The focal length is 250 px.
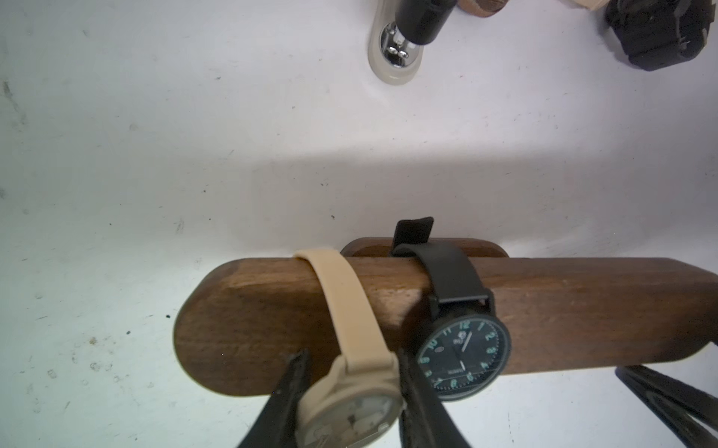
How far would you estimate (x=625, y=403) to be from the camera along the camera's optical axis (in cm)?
23.6

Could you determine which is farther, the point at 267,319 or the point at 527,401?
the point at 527,401

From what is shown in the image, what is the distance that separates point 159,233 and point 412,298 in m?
0.157

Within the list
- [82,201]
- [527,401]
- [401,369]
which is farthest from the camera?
[527,401]

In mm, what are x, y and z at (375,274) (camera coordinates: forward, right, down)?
(95, 8, 19)

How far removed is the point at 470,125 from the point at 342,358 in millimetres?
182

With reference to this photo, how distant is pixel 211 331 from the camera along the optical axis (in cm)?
8.5

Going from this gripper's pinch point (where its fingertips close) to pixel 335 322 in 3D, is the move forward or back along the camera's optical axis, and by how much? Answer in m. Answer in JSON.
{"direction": "back", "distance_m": 0.019}

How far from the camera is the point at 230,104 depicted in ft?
0.524

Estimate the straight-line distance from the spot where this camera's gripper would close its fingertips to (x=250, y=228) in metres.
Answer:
0.108

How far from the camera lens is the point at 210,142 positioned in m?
0.159

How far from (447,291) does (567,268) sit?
6.6 centimetres

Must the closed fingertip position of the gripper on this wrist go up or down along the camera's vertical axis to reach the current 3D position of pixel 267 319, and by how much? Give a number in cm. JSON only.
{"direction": "up", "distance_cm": 1.8}

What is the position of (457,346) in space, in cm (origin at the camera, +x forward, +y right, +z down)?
(9.2, 3.8, 4.3)

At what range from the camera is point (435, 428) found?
60 mm

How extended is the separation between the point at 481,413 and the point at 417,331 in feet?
0.585

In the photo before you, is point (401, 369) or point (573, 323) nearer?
point (401, 369)

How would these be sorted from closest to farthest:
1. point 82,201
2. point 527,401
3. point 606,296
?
point 606,296 < point 82,201 < point 527,401

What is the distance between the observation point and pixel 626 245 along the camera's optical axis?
0.738 feet

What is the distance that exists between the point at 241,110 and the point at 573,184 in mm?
263

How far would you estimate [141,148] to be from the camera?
152 mm

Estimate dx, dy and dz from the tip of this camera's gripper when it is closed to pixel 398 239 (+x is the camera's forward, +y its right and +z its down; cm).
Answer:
(3.2, 2.2, -4.2)

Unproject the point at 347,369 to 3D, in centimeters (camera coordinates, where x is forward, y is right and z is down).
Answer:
(6.9, -0.2, 3.8)

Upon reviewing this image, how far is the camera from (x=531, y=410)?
21.6 cm

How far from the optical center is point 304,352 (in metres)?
0.090

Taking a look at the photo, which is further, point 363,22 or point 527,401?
point 527,401

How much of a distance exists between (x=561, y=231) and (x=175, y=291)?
0.964 feet
